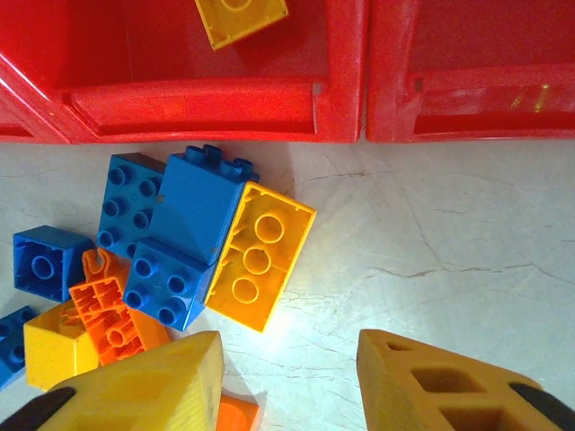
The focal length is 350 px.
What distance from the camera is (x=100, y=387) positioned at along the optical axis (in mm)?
63

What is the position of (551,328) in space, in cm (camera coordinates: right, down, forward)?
(12.0, 5.0, 15.6)

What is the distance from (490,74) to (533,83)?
13 millimetres

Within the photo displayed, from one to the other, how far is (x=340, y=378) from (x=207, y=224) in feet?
0.361

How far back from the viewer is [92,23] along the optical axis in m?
0.140

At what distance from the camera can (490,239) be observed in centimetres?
15.3

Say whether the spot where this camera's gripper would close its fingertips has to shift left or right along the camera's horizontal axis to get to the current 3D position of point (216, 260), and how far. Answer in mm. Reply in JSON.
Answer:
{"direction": "left", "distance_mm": 31}

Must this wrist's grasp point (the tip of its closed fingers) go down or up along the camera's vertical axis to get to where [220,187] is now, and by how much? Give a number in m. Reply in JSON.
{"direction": "up", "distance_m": 0.047}

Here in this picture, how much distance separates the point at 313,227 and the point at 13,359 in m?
0.183

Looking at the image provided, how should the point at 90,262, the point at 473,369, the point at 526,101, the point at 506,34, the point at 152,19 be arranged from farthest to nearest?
the point at 90,262 > the point at 152,19 > the point at 506,34 > the point at 526,101 > the point at 473,369

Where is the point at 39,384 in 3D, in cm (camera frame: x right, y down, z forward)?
(-13.2, 9.1, 19.0)

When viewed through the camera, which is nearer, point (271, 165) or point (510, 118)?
point (510, 118)

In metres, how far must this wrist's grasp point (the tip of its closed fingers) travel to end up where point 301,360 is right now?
0.104

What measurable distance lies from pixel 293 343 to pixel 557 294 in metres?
0.124

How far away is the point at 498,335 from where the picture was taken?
0.531 feet

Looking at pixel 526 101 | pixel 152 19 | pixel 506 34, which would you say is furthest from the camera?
pixel 152 19

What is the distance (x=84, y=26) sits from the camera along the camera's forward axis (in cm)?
13.6

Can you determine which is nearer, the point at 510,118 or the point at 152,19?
the point at 510,118

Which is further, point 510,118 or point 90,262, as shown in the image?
point 90,262

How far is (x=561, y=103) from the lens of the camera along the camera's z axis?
0.104m

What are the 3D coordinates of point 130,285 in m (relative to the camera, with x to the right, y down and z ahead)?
(-0.066, 0.030, 0.152)

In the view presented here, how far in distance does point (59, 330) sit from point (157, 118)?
128 millimetres

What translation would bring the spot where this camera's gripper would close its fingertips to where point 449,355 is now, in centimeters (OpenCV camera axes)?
(3.4, -0.6, -1.8)

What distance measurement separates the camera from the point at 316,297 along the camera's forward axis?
17.8 cm

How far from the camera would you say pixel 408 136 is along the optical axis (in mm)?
115

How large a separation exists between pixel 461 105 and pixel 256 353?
0.507 feet

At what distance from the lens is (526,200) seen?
0.481 feet
